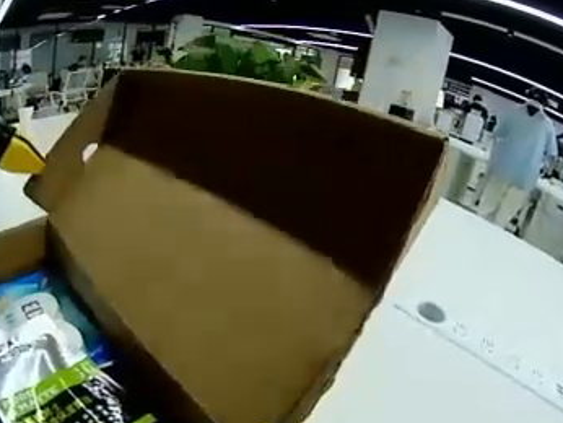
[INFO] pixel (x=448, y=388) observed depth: 0.28m
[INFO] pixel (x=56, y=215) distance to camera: 0.28m
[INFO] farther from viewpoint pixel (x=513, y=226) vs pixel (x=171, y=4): pixel (x=171, y=4)
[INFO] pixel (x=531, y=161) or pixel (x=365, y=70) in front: pixel (x=531, y=161)
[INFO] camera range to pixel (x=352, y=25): 5.70m
